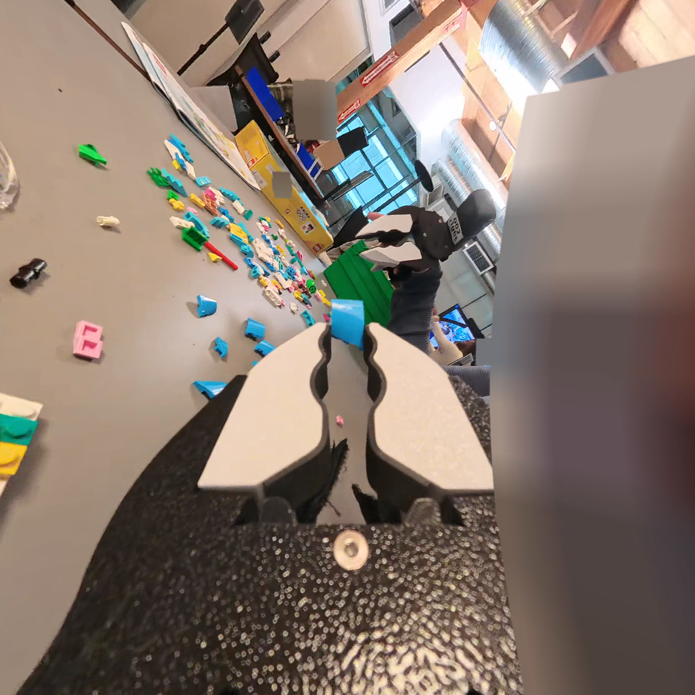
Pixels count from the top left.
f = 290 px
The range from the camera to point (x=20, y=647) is 3 inches.
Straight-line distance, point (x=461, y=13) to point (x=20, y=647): 185 inches.
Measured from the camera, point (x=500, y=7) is 90 inches away.
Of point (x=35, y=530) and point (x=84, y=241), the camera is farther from point (x=84, y=241).
